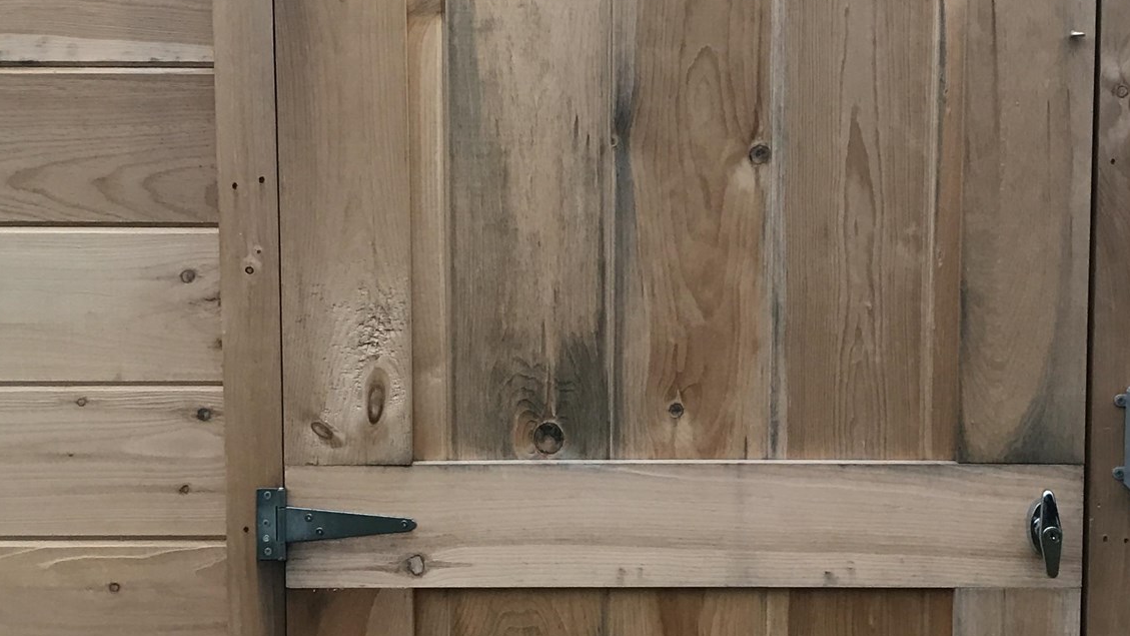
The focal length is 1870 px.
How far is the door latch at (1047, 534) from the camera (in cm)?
207.8
